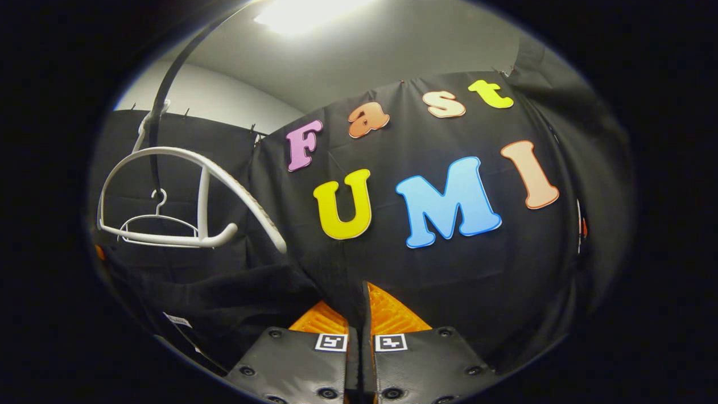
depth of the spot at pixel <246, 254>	35.4 inches
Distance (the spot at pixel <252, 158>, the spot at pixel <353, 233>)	36.4 inches
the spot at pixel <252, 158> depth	42.3 inches
